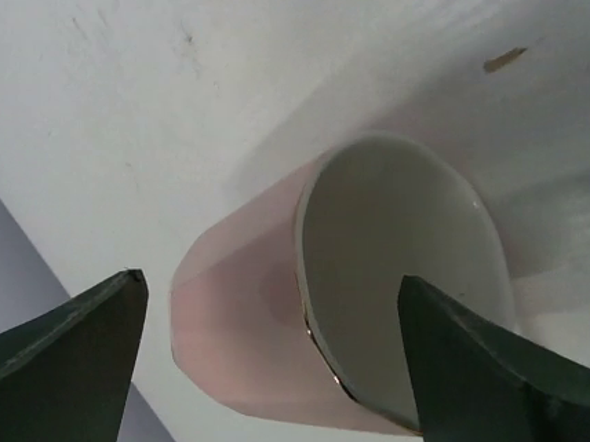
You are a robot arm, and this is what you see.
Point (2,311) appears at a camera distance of 446 millimetres.
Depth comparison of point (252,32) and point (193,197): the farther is point (193,197).
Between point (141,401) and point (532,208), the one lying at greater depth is point (141,401).
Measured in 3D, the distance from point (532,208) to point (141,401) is 426 millimetres.
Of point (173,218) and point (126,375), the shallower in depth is point (126,375).
